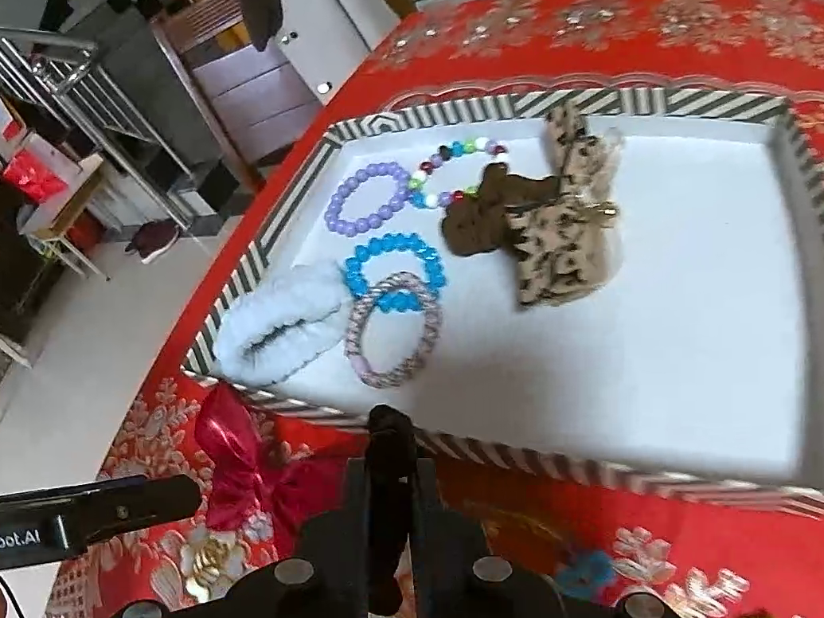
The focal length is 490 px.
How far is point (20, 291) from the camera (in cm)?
253.6
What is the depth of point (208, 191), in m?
2.082
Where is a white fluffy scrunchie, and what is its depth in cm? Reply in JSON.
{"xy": [283, 325], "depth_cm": 26.3}
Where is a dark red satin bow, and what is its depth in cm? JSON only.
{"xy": [304, 486], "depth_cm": 20.5}
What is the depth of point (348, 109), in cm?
44.9
